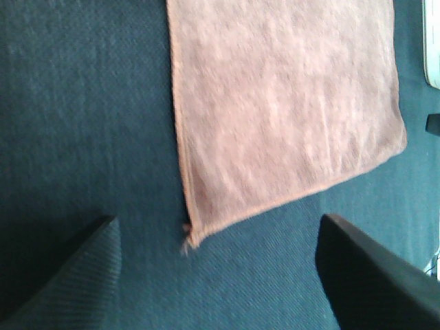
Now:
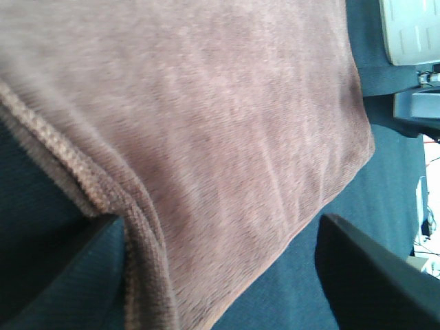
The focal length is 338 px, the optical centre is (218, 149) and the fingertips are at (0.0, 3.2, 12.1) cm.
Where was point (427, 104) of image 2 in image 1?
out of view
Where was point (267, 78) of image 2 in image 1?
[330, 53]
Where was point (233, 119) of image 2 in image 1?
[304, 71]
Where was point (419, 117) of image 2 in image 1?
out of view
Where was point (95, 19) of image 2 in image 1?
out of view
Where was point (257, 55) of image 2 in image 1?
[325, 32]
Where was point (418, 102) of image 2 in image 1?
out of view
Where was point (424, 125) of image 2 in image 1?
out of view
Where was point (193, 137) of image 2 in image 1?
[279, 71]
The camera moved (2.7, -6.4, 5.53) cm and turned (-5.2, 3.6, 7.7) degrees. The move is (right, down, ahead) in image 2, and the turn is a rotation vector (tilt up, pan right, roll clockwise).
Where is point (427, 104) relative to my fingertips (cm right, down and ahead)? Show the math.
Match in image 1: out of view, so can't triangulate
Estimated depth ~ 27.3 cm
Right of the camera ~ 16.7 cm
Down from the camera ~ -3.7 cm
From the fingertips = (right, down, depth) - fingertips = (16.7, -3.7, 27.3) - (0.0, 3.2, 12.1) = (16.7, -6.9, 15.2) cm
Between the fingers? no
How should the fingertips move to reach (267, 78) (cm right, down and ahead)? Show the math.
Match in image 1: (330, 53)
Lens distortion: small
With the camera's turn undone = (330, 53) rotated by (5.2, -3.6, -7.7) degrees = (294, 8)
Shift in y = 8 - 78 = -70 px
Pixels from centre = 8 - 149 = -141 px
Depth = (focal length * move down - pixels from centre * move ahead) / shift = (338 * (-6.4) - (-141) * 5.53) / (-70) = (-2163.2 - (-779.73)) / (-70) = -1383.47 / (-70) = 19.8 cm
Right of the camera = (x - centre x) * depth / focal length = (267 - 218) * 19.8 / 338 = 2.9 cm
Down from the camera = (y - centre y) * depth / focal length = (78 - 149) * 19.8 / 338 = -4.2 cm
From the fingertips = (right, down, depth) - fingertips = (2.9, -4.2, 19.8) - (0.0, 3.2, 12.1) = (2.9, -7.4, 7.7) cm
Between the fingers? no
